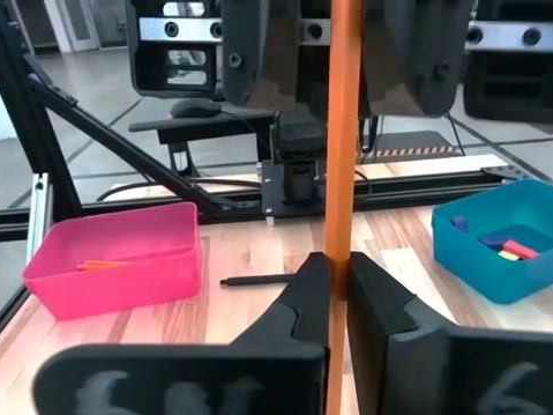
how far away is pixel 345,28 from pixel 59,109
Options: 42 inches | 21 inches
21 inches
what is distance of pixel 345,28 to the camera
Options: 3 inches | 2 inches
3 inches
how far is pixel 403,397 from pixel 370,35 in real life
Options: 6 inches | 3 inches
3 inches
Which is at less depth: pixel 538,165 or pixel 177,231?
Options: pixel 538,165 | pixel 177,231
pixel 177,231
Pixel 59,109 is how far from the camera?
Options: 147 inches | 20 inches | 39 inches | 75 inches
20 inches
